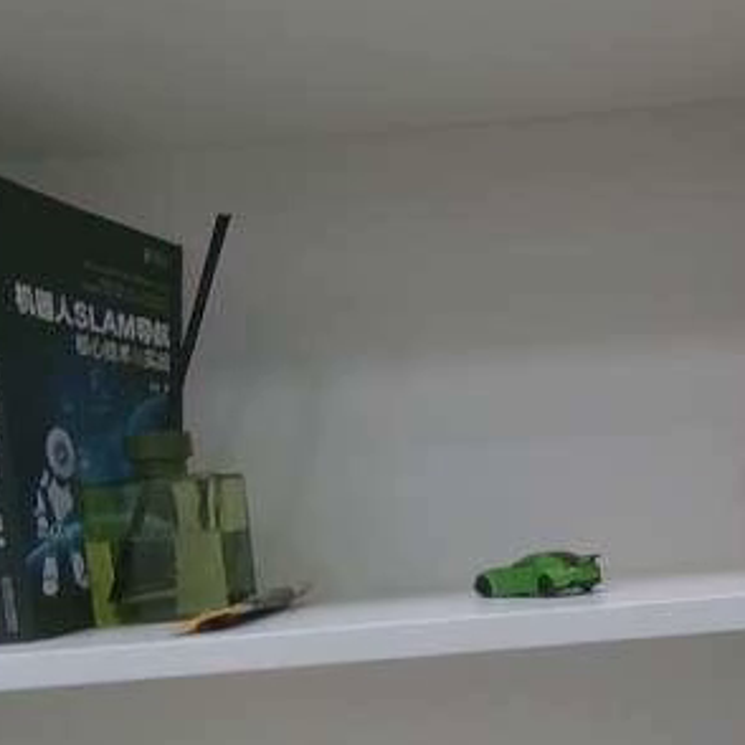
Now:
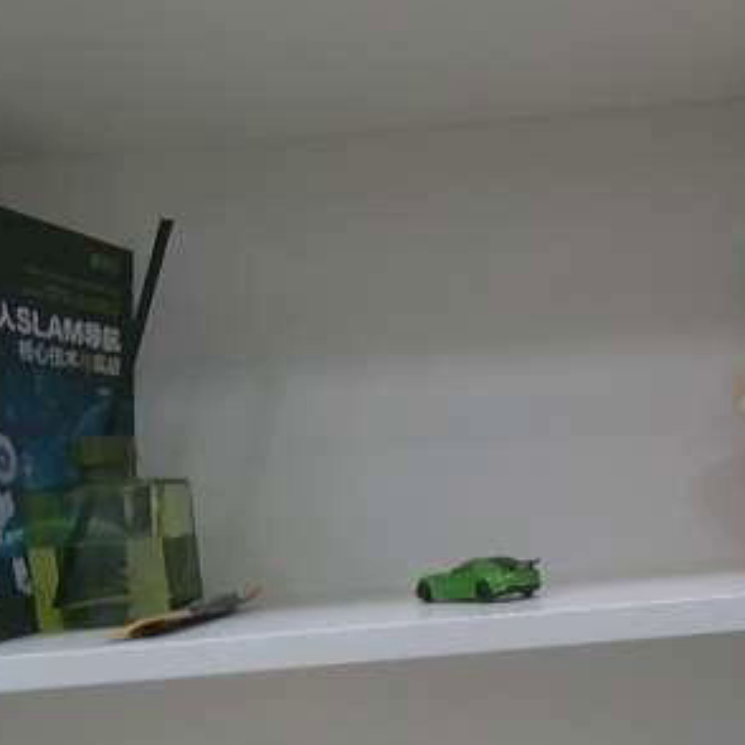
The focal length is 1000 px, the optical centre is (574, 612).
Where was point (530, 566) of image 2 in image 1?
[591, 561]
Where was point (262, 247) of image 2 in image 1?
[311, 242]
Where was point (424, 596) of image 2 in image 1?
[484, 591]
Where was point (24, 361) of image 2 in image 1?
[80, 355]
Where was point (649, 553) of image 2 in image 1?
[696, 549]
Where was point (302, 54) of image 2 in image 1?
[364, 50]
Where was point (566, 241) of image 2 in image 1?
[615, 238]
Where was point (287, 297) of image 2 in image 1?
[336, 293]
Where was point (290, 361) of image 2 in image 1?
[338, 356]
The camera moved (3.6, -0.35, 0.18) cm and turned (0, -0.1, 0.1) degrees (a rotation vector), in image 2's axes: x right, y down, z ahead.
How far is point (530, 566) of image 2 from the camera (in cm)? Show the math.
Same point in image 1: (591, 561)
Lens distortion: small
Without the rotation = (591, 561) rotated by (0, 0.1, -0.1) degrees = (593, 561)
Parallax in x = 593 - 530 = 63 px
Pixels from centre = 593 - 574 = 19 px
Depth = (focal length × move right - pixels from centre × move ahead) / parallax = (1000 × 3.6 - 19 × 0.18) / 63 = (3600 - 3.42) / 63 = 3596.58 / 63 = 57.1 cm
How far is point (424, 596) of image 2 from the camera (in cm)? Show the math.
Same point in image 1: (484, 591)
Lens distortion: small
Without the rotation = (484, 591) rotated by (0, 0.1, -0.1) degrees = (486, 591)
Parallax in x = 486 - 424 = 62 px
Pixels from centre = 486 - 574 = -88 px
Depth = (focal length × move right - pixels from centre × move ahead) / parallax = (1000 × 3.6 - (-88) × 0.18) / 62 = (3600 - (-15.84)) / 62 = 3615.84 / 62 = 58.3 cm
